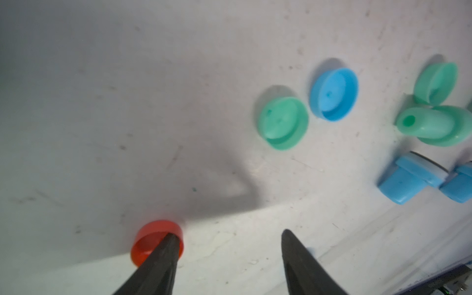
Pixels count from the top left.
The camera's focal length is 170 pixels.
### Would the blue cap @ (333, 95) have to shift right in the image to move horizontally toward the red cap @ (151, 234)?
No

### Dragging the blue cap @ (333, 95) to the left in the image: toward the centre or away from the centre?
Toward the centre

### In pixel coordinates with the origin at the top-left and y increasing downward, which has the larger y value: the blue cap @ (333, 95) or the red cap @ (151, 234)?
The red cap

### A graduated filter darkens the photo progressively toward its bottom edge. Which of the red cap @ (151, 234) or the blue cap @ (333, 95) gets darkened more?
The red cap

